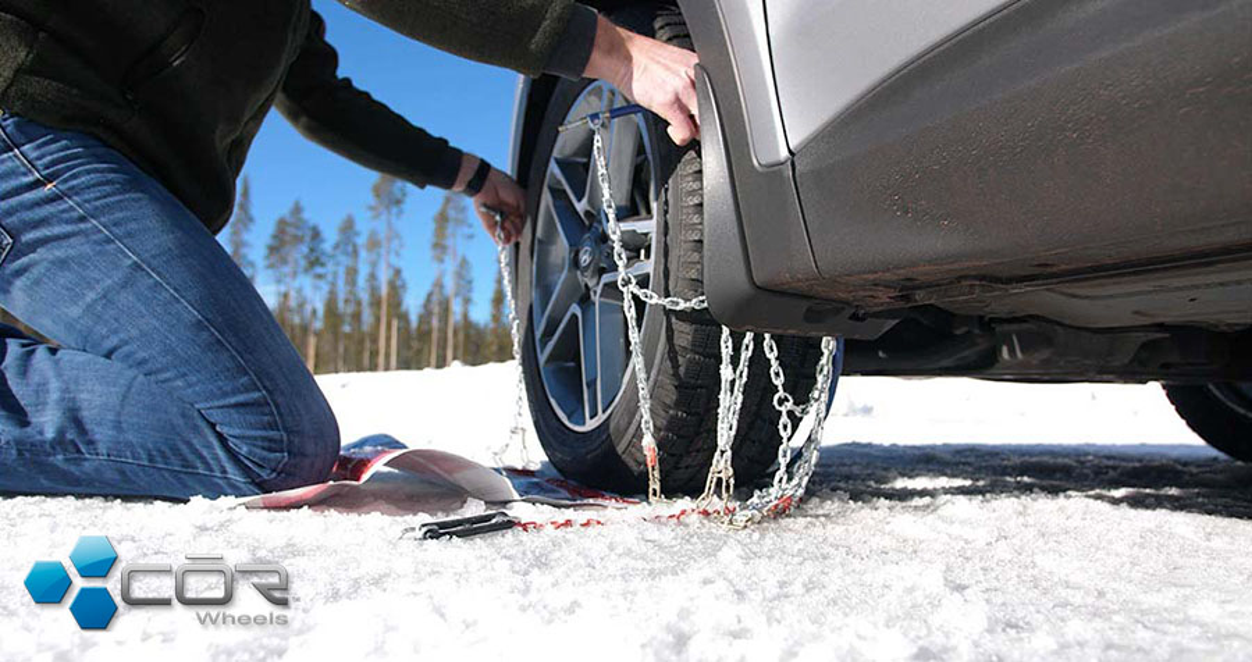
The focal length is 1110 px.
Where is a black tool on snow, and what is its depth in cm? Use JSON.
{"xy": [465, 526], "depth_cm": 130.4}
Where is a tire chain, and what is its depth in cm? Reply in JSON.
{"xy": [728, 378], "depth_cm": 148.5}
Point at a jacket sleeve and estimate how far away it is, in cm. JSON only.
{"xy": [359, 120], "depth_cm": 203.1}
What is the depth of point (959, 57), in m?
1.091
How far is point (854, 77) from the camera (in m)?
1.167
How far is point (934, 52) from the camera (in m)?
1.105
